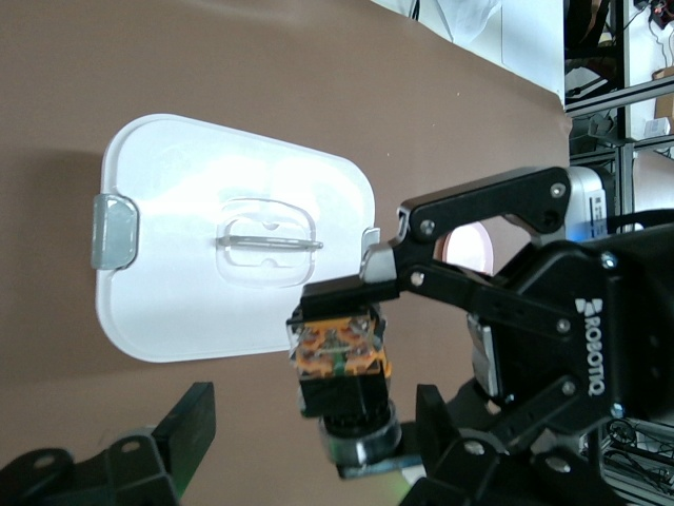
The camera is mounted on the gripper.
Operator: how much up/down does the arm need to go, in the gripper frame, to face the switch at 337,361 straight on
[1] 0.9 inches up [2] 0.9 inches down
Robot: [1] 0.9 inches up
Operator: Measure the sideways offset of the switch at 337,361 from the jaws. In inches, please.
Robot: 0.4 inches right
